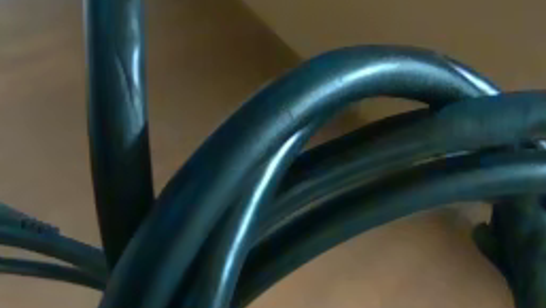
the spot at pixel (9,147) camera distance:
61.3 centimeters.
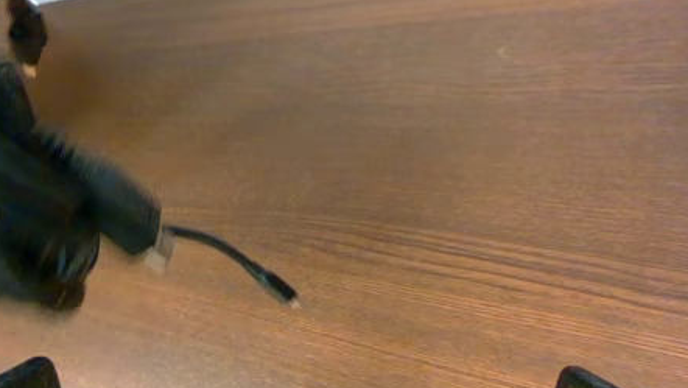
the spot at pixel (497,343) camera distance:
36.9 centimeters.
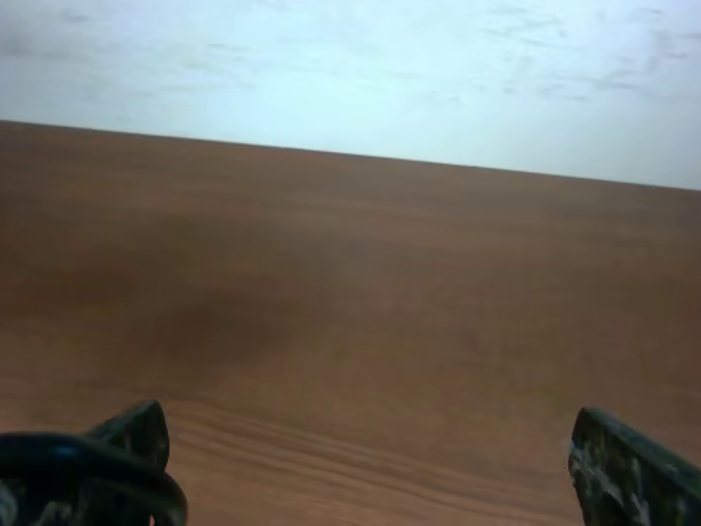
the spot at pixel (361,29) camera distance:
52.7 centimeters.
